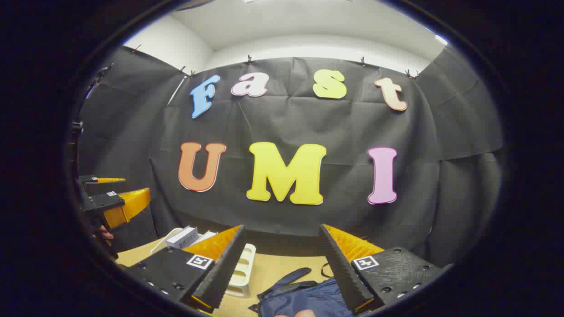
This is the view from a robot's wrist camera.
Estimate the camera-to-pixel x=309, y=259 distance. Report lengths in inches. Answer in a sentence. The depth of pixel x=309, y=259 is 23.8 inches.
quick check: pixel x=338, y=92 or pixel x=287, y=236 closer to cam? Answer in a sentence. In this photo, of pixel x=338, y=92 and pixel x=287, y=236, the one closer to the camera is pixel x=287, y=236.
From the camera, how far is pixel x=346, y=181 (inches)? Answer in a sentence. Pixel x=346, y=181 lies at roughly 24.8 inches from the camera.
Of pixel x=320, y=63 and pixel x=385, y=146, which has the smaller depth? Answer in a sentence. Comparing pixel x=320, y=63 and pixel x=385, y=146, the smaller distance from the camera belongs to pixel x=385, y=146.
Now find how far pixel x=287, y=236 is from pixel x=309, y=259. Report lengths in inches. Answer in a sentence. Pixel x=287, y=236 lies at a distance from pixel x=309, y=259 of about 8.4 inches.
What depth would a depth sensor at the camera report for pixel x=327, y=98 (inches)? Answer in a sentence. From where the picture was taken, pixel x=327, y=98 is about 29.4 inches away.
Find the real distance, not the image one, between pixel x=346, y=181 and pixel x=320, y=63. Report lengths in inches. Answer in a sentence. The Euclidean distance from pixel x=346, y=181 to pixel x=320, y=63 measures 34.3 inches.
